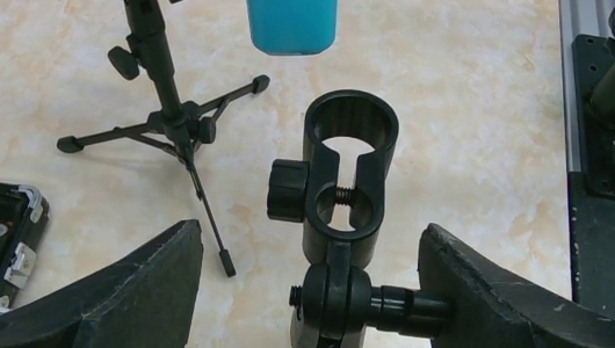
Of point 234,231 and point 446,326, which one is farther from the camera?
Point 234,231

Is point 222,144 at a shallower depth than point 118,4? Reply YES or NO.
YES

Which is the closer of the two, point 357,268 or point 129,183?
Point 357,268

